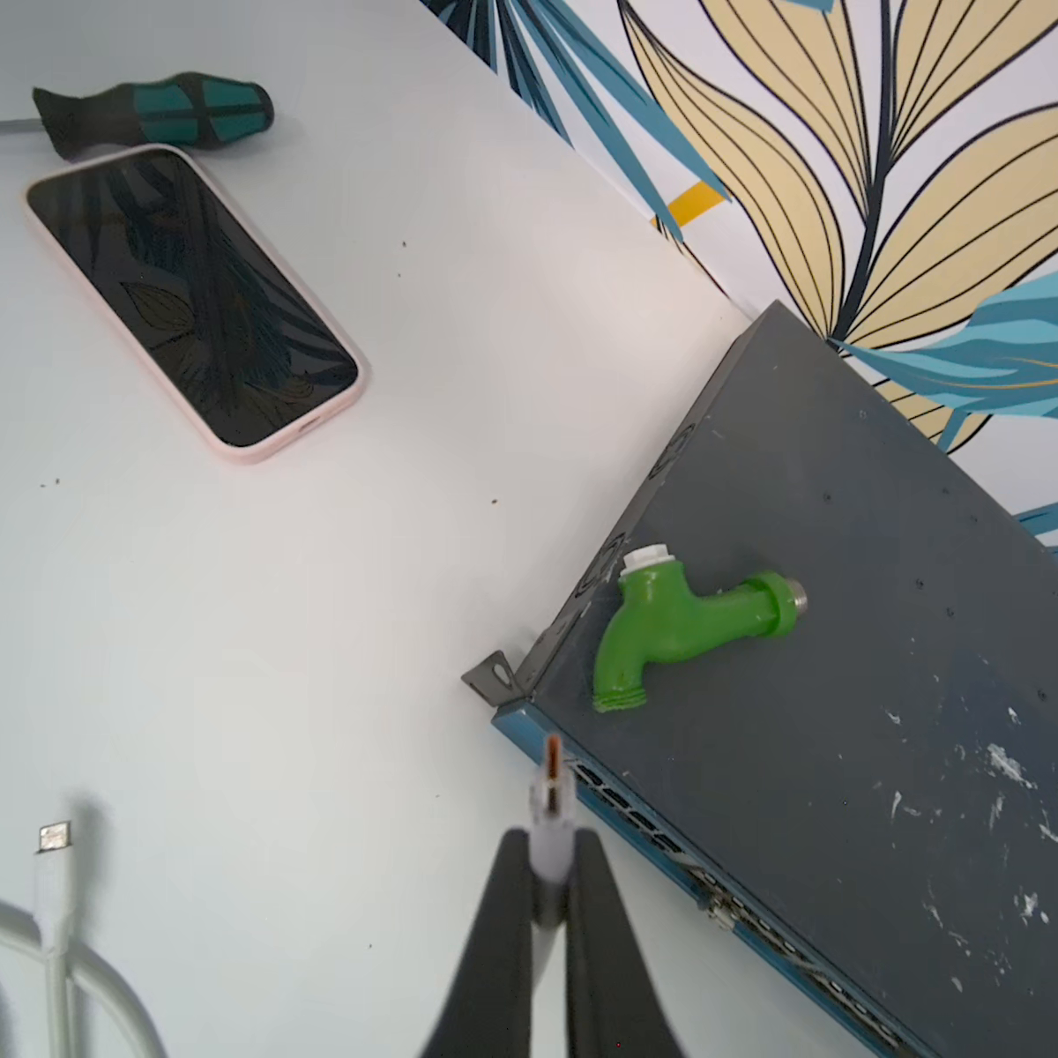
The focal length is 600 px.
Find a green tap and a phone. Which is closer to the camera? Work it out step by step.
Green tap: pixel (669, 626), depth ≈ 23.4 cm
Phone: pixel (252, 358), depth ≈ 27.0 cm
Comparison: 23.4 < 27.0
Closer: green tap
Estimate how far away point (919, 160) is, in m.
0.334
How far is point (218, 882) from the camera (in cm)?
20.7
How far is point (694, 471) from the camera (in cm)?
29.4
